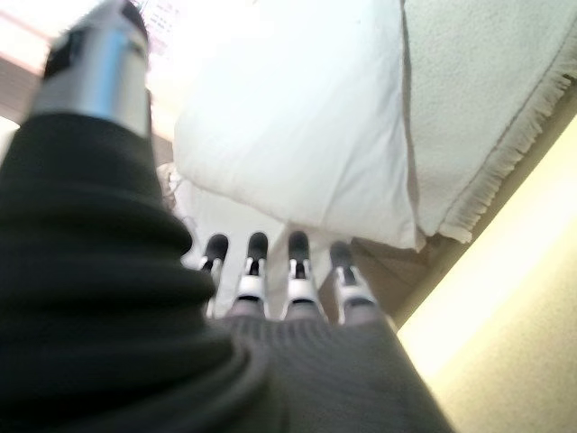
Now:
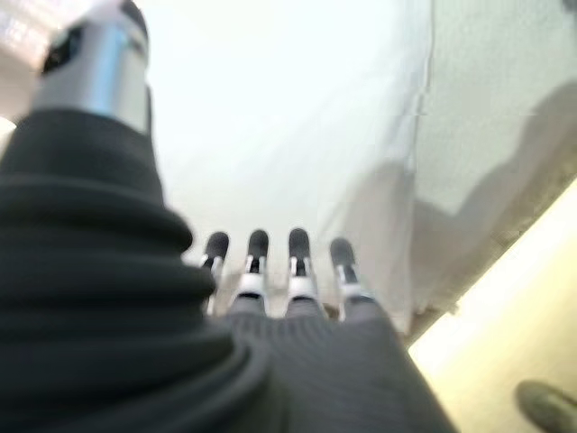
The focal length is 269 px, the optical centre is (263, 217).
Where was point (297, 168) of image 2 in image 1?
[322, 144]
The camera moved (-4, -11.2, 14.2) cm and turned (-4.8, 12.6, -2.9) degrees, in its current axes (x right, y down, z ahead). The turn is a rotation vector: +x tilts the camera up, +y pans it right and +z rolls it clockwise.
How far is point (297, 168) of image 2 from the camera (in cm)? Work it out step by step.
In image 1: (322, 144)
Lens distortion: small
Corrected for the turn = (322, 144) rotated by (4.8, -12.6, 2.9) degrees = (267, 123)
Shift in y = 123 - 168 = -45 px
Pixels from centre = 123 - 217 = -94 px
Depth = (focal length * move down - pixels from centre * move ahead) / shift = (269 * (-11.2) - (-94) * 14.2) / (-45) = (-3012.8 - (-1334.8)) / (-45) = -1678 / (-45) = 37.3 cm
